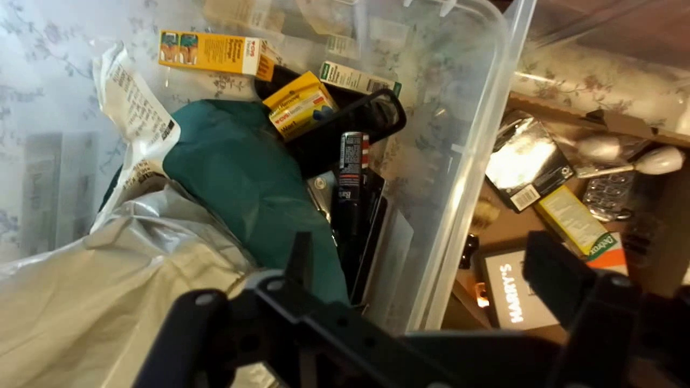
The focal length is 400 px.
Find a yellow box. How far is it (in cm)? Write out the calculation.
Position in the image: (299, 104)
Endpoints: (272, 122), (325, 88)
Size in pixels = √((325 − 272)² + (122 − 88)²) = 63 px
Real size ≈ 8.5 cm
Depth = focal length × real size / size in pixels = 400 × 8.5 / 63 = 54.0 cm
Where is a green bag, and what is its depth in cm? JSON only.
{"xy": [237, 177], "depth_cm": 31.0}
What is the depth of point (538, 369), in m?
0.085
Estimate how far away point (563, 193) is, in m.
0.554
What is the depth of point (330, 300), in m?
0.331
